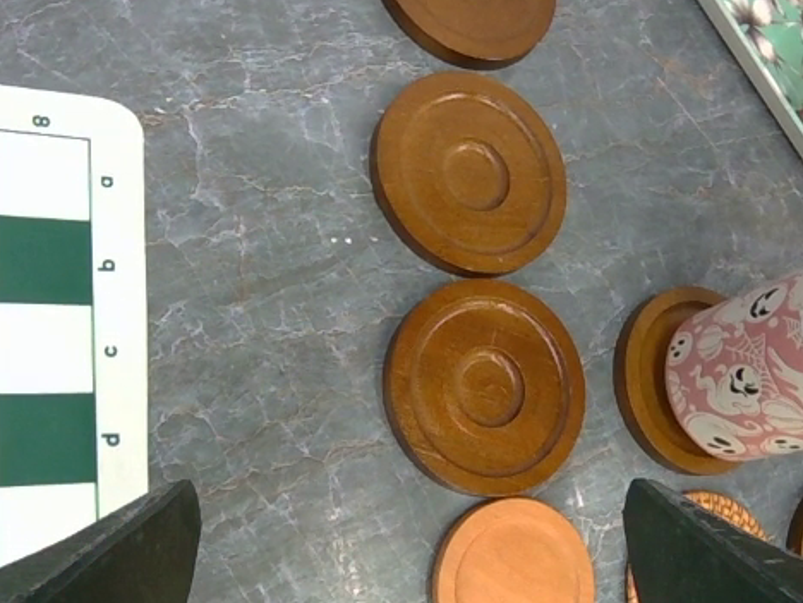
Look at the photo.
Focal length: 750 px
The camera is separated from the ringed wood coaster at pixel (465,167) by 15.2 inches.
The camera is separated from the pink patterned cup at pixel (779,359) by 13.0 inches.
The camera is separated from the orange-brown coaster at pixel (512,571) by 14.4 inches.
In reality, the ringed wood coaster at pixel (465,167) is 4.2 inches wide.
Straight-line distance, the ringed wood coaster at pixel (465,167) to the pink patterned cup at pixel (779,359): 7.1 inches.
